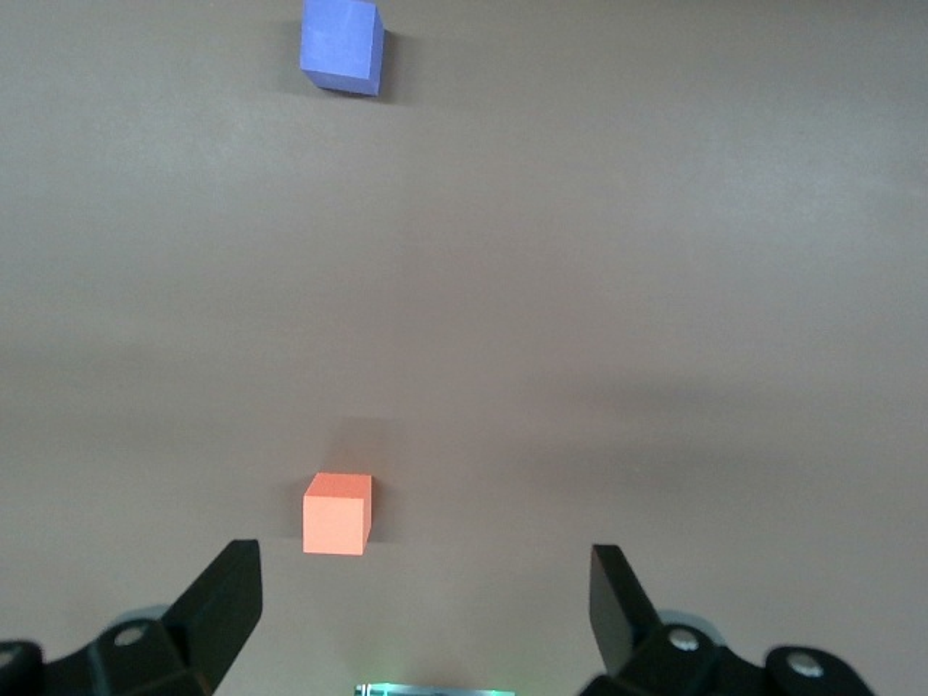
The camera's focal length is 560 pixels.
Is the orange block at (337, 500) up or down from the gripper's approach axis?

down

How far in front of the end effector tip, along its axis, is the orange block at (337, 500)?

38.4 centimetres

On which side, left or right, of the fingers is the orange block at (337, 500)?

left

